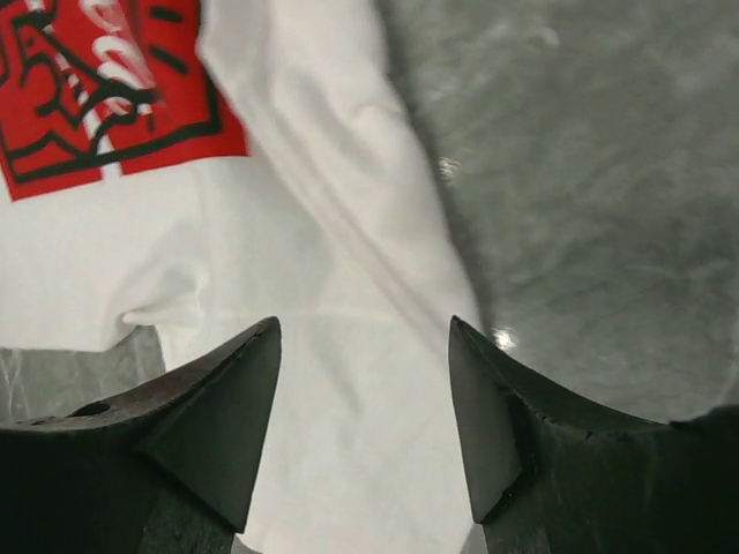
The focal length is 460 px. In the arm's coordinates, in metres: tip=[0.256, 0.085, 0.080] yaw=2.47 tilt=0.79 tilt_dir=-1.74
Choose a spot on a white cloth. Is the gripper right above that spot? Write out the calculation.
White cloth: at (316, 231)
Going straight down, the gripper lands at: (436, 286)
Error right in the picture ≈ -0.065 m
Error up in the picture ≈ 0.022 m
Picture right, in the arm's axes = (cos(yaw), sin(yaw)) = (cos(2.47), sin(2.47)) = (-0.783, 0.622)
Picture up, in the arm's axes = (-sin(yaw), cos(yaw)) = (-0.622, -0.783)
Move = error right × picture right + error up × picture up = -0.065 × (-0.783, 0.622) + 0.022 × (-0.622, -0.783) = (0.037, -0.058) m
New position = tip + move = (0.256, 0.085) + (0.037, -0.058) = (0.293, 0.027) m
Distance to move = √(0.037² + (-0.058)²) = 0.069 m
Lined up (within 0.02 m)? 0.069 ≥ 0.02, so no
